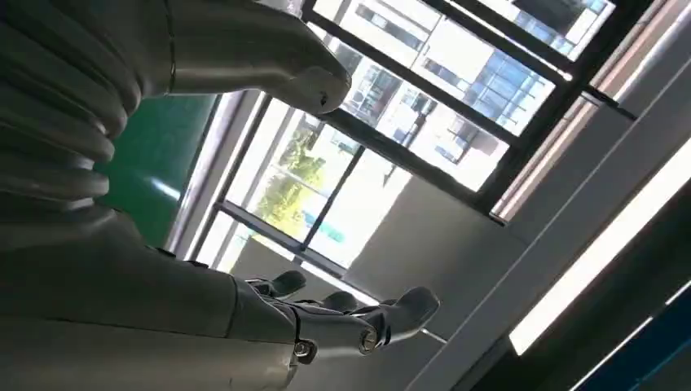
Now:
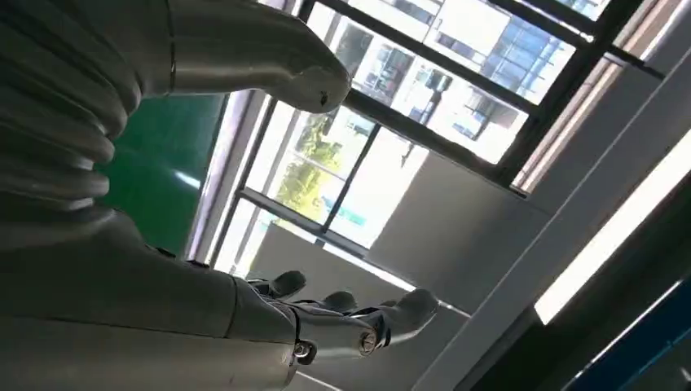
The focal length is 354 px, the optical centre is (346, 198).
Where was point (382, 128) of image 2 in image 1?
[366, 147]
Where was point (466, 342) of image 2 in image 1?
[440, 367]
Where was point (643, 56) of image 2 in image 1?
[616, 98]
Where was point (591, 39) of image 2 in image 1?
[569, 77]
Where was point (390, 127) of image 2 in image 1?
[374, 148]
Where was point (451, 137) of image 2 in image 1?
[432, 161]
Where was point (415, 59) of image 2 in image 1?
[402, 81]
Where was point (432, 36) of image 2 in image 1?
[419, 61]
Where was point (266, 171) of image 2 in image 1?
[247, 184]
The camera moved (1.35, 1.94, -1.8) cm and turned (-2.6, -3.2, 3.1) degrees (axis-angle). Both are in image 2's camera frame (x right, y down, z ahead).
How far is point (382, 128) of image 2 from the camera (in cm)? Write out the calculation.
Match in image 1: (366, 147)
Lens distortion: small
Corrected for the turn = (366, 147) rotated by (2.6, 3.2, -3.1) degrees = (383, 129)
Shift in x = 383 − 382 = 1 px, too small to triangulate
Estimated depth ≈ 314.8 cm
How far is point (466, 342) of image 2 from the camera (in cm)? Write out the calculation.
Match in image 1: (440, 367)
Lens distortion: small
Corrected for the turn = (440, 367) rotated by (2.6, 3.2, -3.1) degrees = (468, 345)
Shift in y = 345 − 342 = 3 px, too small to triangulate
Estimated depth ≈ 338.3 cm
